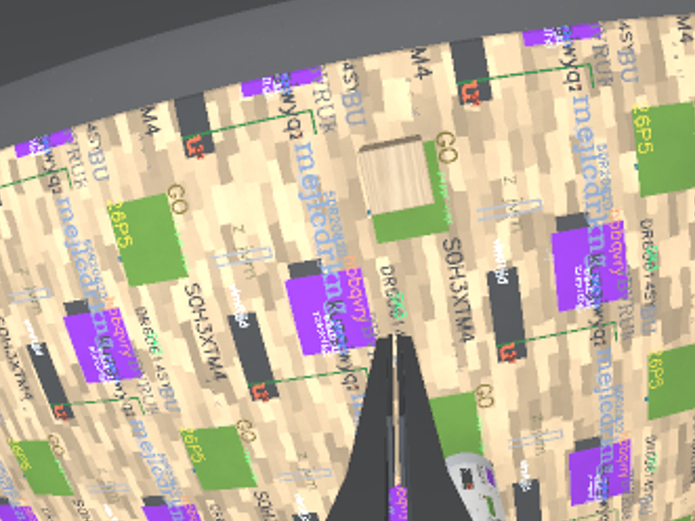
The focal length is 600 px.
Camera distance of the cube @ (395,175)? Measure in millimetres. Approximately 375 mm.
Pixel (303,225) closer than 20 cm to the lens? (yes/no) No.
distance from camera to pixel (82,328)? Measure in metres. Approximately 0.473 m.
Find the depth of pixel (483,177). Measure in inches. Approximately 16.2 in.
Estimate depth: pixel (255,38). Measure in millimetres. Approximately 1049 mm.
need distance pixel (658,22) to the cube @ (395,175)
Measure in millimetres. Approximately 224 mm.
